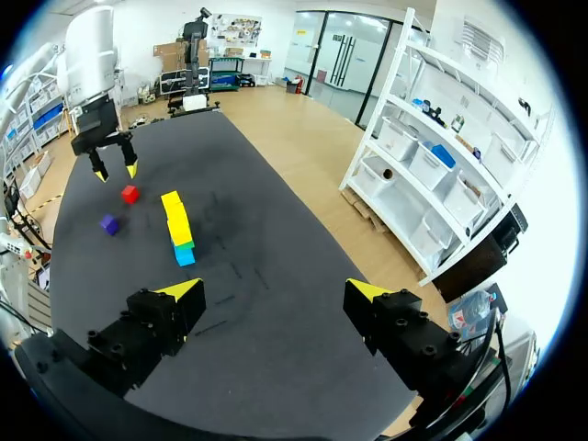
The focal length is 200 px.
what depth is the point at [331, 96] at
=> Roughly 303.3 cm.
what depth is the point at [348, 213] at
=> Roughly 151.8 cm.
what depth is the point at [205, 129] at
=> Roughly 63.2 cm.
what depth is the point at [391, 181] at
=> Roughly 128.9 cm.
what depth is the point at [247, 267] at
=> Roughly 33.6 cm.
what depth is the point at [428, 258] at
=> Roughly 115.1 cm.
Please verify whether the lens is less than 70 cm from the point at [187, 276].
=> yes
